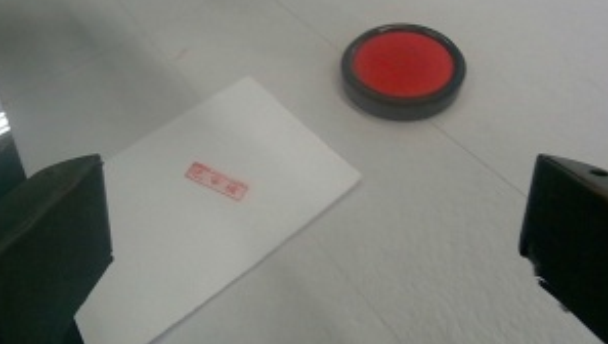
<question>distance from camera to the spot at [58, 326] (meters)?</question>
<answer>0.073 m</answer>
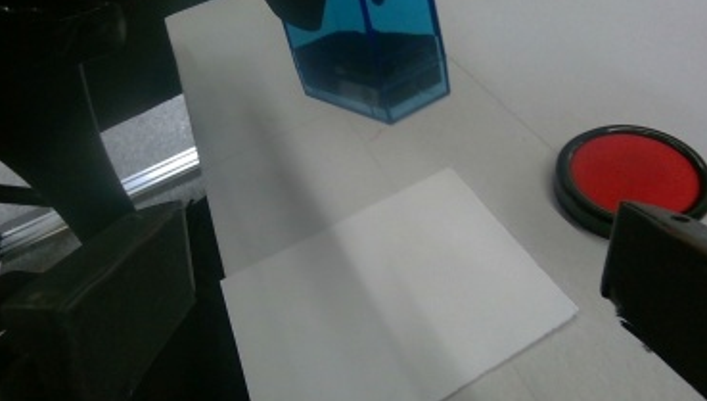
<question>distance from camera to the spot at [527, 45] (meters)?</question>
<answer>0.294 m</answer>
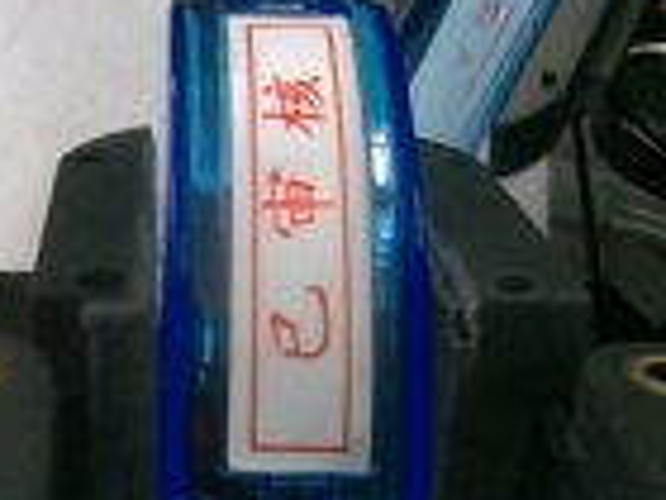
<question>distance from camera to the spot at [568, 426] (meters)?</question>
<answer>0.086 m</answer>
